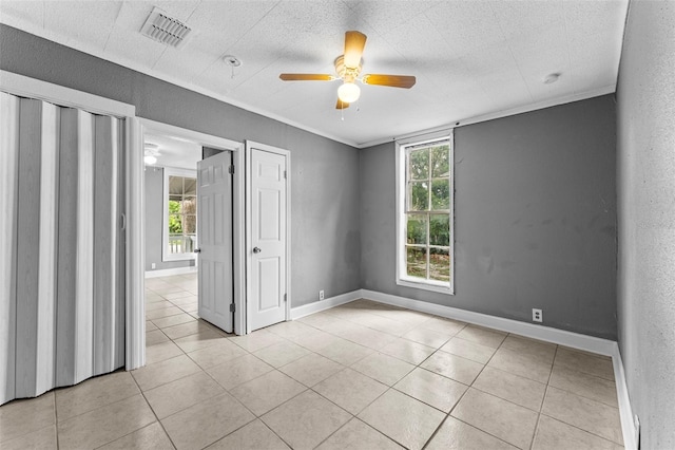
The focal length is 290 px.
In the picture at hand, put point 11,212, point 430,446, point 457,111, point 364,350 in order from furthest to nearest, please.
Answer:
1. point 457,111
2. point 364,350
3. point 11,212
4. point 430,446

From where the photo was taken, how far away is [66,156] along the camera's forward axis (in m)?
2.23

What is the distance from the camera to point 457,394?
216cm

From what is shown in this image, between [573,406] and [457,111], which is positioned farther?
[457,111]

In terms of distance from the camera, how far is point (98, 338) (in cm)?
237

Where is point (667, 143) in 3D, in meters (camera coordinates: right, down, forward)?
(1.11, -0.28, 0.98)

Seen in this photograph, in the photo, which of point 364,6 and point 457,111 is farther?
point 457,111

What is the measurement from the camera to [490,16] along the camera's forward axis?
190cm

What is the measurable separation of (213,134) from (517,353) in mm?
3799

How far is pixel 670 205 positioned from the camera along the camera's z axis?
3.13 ft

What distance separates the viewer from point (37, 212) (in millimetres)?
2092

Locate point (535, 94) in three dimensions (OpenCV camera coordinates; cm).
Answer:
(205, -135, 302)

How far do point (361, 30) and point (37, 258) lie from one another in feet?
9.22

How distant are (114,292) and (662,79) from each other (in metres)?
3.49

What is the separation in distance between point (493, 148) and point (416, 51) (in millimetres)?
1867

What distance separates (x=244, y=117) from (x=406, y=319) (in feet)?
10.6

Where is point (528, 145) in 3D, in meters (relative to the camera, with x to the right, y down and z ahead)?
(2.17, -0.90, 3.30)

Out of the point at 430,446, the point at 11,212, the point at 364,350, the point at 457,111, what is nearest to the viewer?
the point at 430,446

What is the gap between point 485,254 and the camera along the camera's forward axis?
3.62 metres

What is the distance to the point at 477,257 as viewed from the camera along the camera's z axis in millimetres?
3691

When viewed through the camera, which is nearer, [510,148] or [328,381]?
[328,381]

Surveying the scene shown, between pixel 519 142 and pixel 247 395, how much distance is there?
3749mm

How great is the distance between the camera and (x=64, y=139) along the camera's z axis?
7.27 feet
